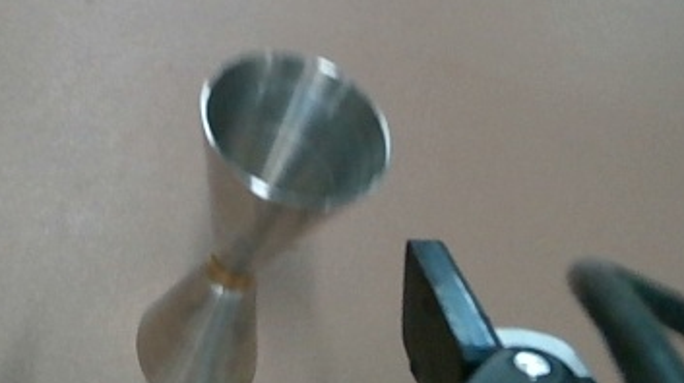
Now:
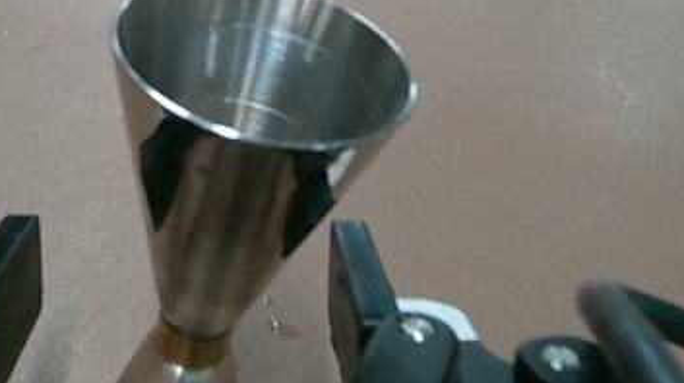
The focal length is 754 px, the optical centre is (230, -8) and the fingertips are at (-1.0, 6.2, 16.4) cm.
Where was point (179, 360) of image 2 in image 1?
[221, 283]
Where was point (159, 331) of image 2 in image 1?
[210, 265]
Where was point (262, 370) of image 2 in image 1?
[276, 299]
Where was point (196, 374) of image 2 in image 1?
[232, 294]
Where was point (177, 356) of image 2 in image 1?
[220, 281]
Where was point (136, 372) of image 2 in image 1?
[191, 282]
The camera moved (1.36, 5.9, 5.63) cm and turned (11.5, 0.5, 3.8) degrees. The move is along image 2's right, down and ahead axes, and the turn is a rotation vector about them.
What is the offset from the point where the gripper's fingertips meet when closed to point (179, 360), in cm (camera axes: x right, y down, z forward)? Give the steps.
Match in image 1: (221, 283)
Lens distortion: small
Without the rotation = (221, 283) rotated by (-11.5, -0.5, -3.8) degrees = (240, 474)
Parallax in y = 474 - 360 = 114 px
Pixels from centre = 474 - (-8) = 482 px
Depth = (focal length * move down - pixels from centre * move ahead) / parallax = (754 * 5.9 - 482 * 5.63) / 114 = (4448.6 - 2713.66) / 114 = 1734.94 / 114 = 15.2 cm
Right of the camera = (x - centre x) * depth / focal length = (179 - 230) * 15.2 / 754 = -1.0 cm
Down from the camera = (y - centre y) * depth / focal length = (360 - (-8)) * 15.2 / 754 = 7.4 cm
From the fingertips = (right, down, depth) - fingertips = (-1.0, 7.4, 15.2) - (-1.0, 6.2, 16.4) = (0.0, 1.2, -1.2) cm
Between the fingers? maybe
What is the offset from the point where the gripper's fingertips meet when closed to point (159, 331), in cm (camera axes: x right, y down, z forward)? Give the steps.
Match in image 1: (210, 265)
Lens distortion: small
Without the rotation = (210, 265) rotated by (-11.5, -0.5, -3.8) degrees = (226, 453)
Parallax in y = 453 - 331 = 122 px
Pixels from centre = 453 - (-8) = 461 px
Depth = (focal length * move down - pixels from centre * move ahead) / parallax = (754 * 5.9 - 461 * 5.63) / 122 = (4448.6 - 2595.43) / 122 = 1853.17 / 122 = 15.2 cm
Right of the camera = (x - centre x) * depth / focal length = (159 - 230) * 15.2 / 754 = -1.4 cm
Down from the camera = (y - centre y) * depth / focal length = (331 - (-8)) * 15.2 / 754 = 6.8 cm
From the fingertips = (right, down, depth) - fingertips = (-1.4, 6.8, 15.2) - (-1.0, 6.2, 16.4) = (-0.4, 0.6, -1.2) cm
Between the fingers? yes
